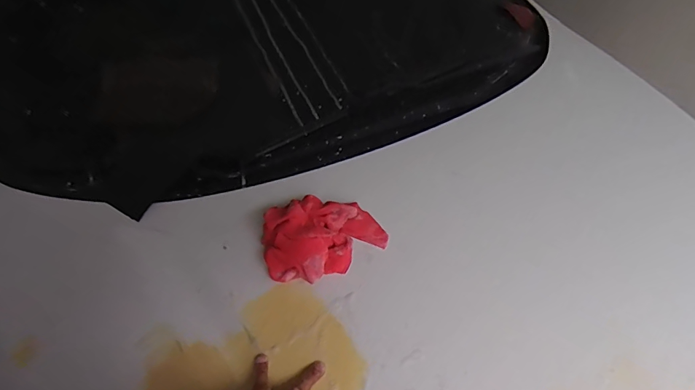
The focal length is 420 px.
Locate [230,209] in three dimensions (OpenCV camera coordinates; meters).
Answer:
(-0.176, 0.022, 0.632)

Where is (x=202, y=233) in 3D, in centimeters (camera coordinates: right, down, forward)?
(-21.3, 5.6, 62.0)

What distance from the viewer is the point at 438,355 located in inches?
21.14

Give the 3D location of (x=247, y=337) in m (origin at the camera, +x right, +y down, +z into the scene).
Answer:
(-0.131, 0.186, 0.550)

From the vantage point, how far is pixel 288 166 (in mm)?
795

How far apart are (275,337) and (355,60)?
24.89 inches

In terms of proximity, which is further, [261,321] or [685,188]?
[685,188]

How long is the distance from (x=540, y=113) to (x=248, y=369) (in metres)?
0.78

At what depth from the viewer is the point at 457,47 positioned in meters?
1.06

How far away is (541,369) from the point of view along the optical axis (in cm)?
53.9

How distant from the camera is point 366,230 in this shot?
64.1cm

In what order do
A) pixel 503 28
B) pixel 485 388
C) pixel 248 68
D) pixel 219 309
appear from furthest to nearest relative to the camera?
pixel 503 28 → pixel 248 68 → pixel 219 309 → pixel 485 388

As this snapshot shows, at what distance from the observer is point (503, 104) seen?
900mm

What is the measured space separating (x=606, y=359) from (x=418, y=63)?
0.70m

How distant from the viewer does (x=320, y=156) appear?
31.94 inches

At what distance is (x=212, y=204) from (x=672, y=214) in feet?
2.90

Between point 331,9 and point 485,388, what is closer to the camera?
point 485,388

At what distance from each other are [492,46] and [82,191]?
3.204 ft

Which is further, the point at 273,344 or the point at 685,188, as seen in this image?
the point at 685,188

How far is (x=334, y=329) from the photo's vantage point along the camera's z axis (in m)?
0.56

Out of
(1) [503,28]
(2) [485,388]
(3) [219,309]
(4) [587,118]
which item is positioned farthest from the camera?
(1) [503,28]

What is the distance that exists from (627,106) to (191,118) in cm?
95.7

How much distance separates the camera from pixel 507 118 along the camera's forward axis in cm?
89.0
